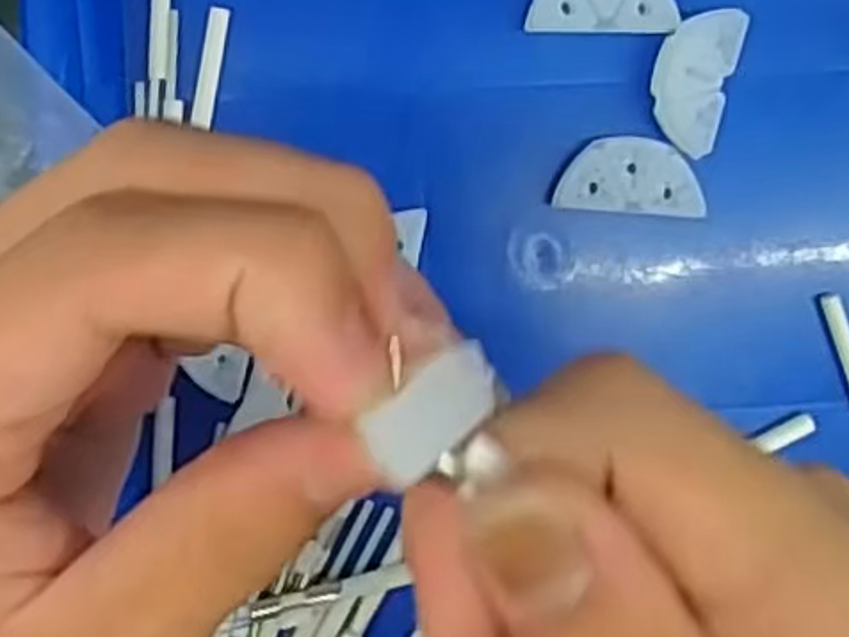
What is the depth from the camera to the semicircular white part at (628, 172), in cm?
28.4
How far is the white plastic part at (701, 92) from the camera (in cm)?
28.3
